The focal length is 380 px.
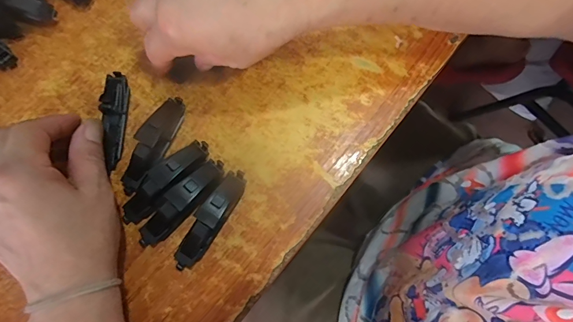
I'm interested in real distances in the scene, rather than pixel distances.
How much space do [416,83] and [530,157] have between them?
0.10 meters

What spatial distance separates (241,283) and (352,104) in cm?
16.8

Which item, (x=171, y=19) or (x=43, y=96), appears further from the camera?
(x=43, y=96)

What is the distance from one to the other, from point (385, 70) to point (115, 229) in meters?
0.24

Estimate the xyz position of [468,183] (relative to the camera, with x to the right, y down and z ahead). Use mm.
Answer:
(158, 19, 327)

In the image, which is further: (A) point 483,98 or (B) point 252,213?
(A) point 483,98

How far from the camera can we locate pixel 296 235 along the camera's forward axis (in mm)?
289

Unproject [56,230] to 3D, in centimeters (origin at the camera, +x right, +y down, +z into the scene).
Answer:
(-13.5, 4.1, 22.2)

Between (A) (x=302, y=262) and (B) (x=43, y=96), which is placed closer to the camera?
(B) (x=43, y=96)

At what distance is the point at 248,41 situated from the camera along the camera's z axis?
9.27 inches

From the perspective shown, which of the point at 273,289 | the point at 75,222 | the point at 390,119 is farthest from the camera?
the point at 273,289

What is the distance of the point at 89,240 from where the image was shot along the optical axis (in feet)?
0.75

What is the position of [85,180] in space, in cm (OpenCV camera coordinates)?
(-13.4, 1.3, 25.1)

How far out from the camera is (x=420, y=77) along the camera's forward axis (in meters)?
0.32

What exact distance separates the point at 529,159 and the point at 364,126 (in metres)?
0.12

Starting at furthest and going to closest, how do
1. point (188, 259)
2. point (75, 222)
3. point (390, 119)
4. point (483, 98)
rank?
point (483, 98) → point (390, 119) → point (188, 259) → point (75, 222)

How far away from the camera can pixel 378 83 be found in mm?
318

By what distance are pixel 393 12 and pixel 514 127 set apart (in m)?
0.87

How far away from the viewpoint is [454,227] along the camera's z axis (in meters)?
0.28

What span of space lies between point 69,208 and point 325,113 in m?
0.20

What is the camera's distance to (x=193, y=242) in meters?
0.28

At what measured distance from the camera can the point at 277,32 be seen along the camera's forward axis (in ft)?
0.76

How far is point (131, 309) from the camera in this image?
27.6cm
